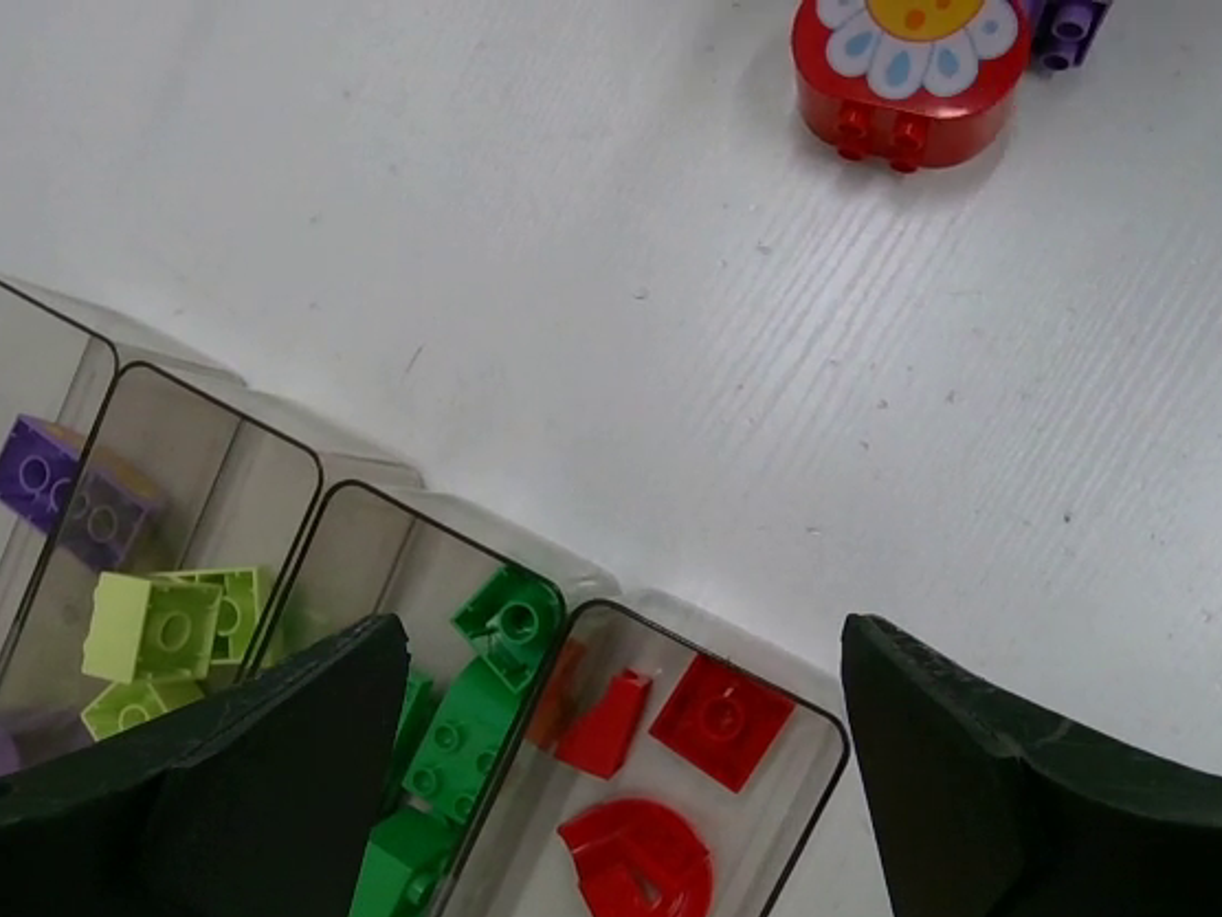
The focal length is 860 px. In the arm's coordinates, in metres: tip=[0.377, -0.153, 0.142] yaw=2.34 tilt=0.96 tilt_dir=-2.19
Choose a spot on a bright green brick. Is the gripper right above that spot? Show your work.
Bright green brick: pixel (152, 627)
Going straight down, the gripper lands at: (732, 609)
Error right in the picture: about -0.167 m
Error up in the picture: about -0.004 m
Picture right, in the arm's axes = (cos(yaw), sin(yaw)) = (cos(2.34), sin(2.34)) = (-0.696, 0.718)
Picture up, in the arm's axes = (-sin(yaw), cos(yaw)) = (-0.718, -0.696)
Move = error right * picture right + error up * picture up = -0.167 * (-0.696, 0.718) + (-0.004) * (-0.718, -0.696) = (0.119, -0.117) m
Target = tip + move = (0.377, -0.153) + (0.119, -0.117) = (0.496, -0.270) m
Distance to move = sqrt(0.119^2 + (-0.117)^2) = 0.167 m
Lined up (within 0.02 m)? 0.167 >= 0.02, so no
